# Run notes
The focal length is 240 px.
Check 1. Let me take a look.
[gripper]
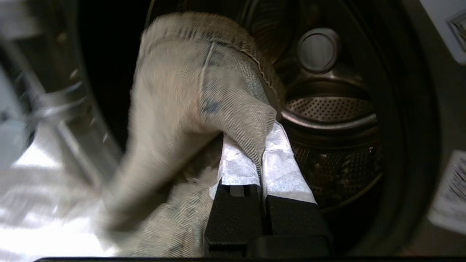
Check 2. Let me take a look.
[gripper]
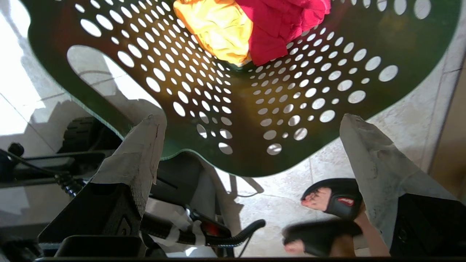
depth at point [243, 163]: 300 mm
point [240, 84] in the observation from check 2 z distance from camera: 452 mm
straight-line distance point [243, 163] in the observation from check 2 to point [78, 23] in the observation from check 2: 228 mm
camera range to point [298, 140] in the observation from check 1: 653 mm
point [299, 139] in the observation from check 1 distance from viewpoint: 653 mm
